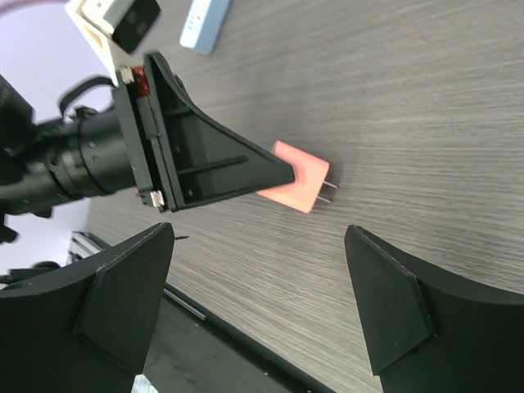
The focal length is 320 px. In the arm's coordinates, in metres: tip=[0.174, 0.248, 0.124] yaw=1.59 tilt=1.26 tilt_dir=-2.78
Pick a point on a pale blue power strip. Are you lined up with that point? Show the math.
Pale blue power strip: at (206, 16)
Spot straight below the gripper: (372, 248)
Gap right in the image ≈ -0.169 m
Gap up in the image ≈ 0.282 m
Image right, in the arm's axes = (cos(yaw), sin(yaw)) = (cos(1.59), sin(1.59)) = (-0.019, 1.000)
Image up, in the arm's axes = (-sin(yaw), cos(yaw)) = (-1.000, -0.019)
Move = gap right * image right + gap up * image up = -0.169 * (-0.019, 1.000) + 0.282 * (-1.000, -0.019) = (-0.279, -0.174) m
Goal = tip + move = (0.174, 0.248) + (-0.279, -0.174) = (-0.105, 0.074) m
Distance to move = sqrt((-0.279)^2 + (-0.174)^2) = 0.329 m
Lined up (within 0.02 m)? 0.329 >= 0.02, so no
